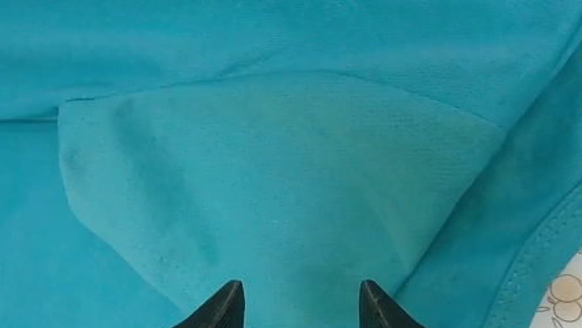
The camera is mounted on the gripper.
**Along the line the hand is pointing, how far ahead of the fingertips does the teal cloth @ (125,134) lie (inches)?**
3.2

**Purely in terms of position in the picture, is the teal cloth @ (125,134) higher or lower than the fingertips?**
higher

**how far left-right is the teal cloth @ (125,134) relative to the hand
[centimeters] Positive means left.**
7.2

